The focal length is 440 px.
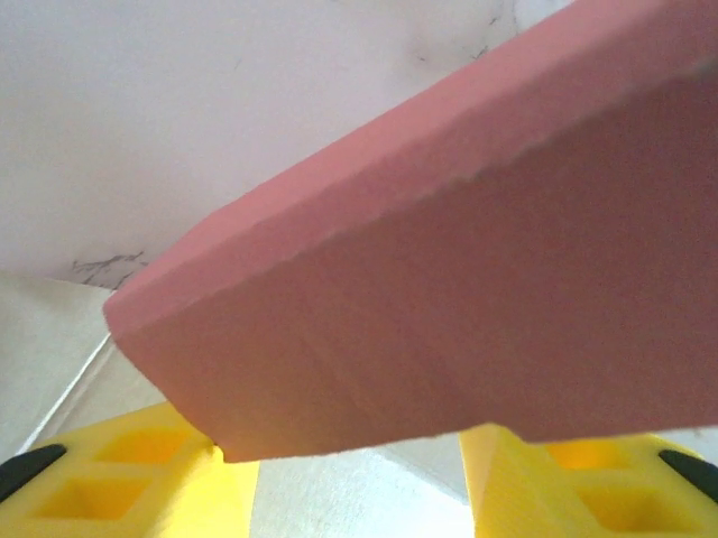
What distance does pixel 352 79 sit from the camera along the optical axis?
0.516 feet

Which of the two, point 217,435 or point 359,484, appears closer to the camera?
point 217,435

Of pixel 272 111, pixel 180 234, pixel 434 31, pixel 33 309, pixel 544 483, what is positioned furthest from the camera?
pixel 434 31

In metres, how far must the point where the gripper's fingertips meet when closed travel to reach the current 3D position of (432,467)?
0.092

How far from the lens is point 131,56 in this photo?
10.9 centimetres

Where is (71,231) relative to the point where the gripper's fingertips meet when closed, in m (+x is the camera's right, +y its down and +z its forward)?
(-0.065, -0.038, 0.002)

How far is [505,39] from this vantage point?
0.232 metres

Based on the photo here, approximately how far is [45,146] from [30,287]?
0.102ft

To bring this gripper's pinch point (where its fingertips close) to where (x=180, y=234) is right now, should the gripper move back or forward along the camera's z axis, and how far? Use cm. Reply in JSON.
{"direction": "forward", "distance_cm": 1.8}

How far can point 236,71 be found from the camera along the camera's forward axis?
0.127 metres

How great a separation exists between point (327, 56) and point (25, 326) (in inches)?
4.69

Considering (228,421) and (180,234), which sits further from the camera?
(180,234)

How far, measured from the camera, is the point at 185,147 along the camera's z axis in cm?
11.6

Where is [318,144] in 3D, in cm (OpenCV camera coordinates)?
(-1.3, -4.1, 14.5)

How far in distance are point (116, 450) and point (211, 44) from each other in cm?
10.7

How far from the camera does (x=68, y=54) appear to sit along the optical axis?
3.93 inches

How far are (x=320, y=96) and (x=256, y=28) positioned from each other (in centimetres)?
2.8

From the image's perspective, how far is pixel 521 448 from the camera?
64 millimetres

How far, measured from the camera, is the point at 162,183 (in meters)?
0.111

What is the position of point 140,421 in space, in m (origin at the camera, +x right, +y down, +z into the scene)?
(-0.036, 0.026, 0.072)

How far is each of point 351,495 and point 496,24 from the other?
0.230m

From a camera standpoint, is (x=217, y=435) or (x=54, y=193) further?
(x=54, y=193)

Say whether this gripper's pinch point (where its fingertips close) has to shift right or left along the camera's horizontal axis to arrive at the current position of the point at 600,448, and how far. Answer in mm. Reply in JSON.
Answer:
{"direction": "right", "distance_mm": 37}

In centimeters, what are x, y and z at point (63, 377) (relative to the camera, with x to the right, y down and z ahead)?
(-6.4, 2.4, 9.5)

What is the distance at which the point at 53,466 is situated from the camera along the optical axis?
0.060m

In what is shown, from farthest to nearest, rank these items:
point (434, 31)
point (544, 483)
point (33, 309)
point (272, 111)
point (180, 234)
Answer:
point (434, 31)
point (272, 111)
point (180, 234)
point (33, 309)
point (544, 483)

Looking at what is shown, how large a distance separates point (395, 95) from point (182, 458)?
0.150 m
